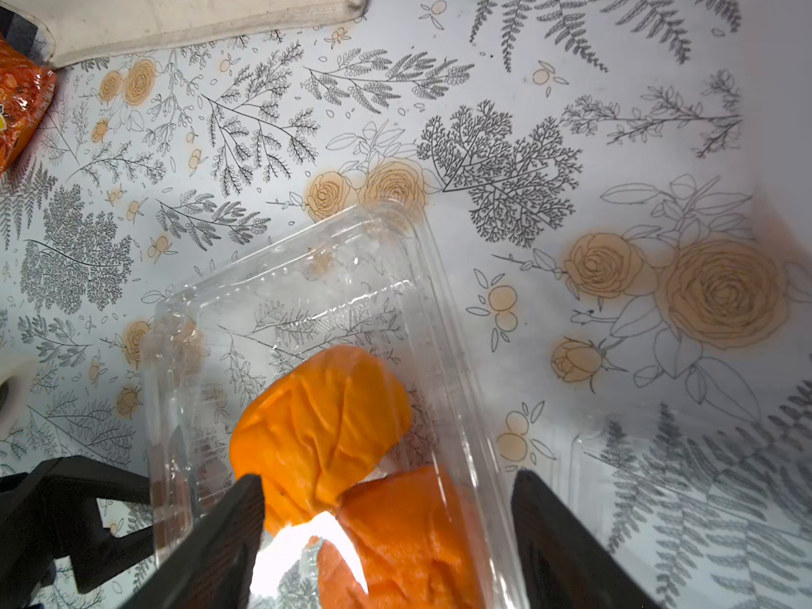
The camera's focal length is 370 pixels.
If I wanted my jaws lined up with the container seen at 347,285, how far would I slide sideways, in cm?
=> Just about 2.1 centimetres to the left.
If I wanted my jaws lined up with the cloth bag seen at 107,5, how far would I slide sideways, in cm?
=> Just about 22.8 centimetres to the left.
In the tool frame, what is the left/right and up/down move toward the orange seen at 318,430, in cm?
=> Shift 2.6 centimetres to the left and 2.5 centimetres down.
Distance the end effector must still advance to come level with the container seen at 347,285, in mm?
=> Close to 121 millimetres.
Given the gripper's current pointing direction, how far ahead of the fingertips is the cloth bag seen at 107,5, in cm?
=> 29.8 centimetres or so.
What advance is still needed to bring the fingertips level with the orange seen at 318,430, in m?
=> Looks like 0.042 metres.
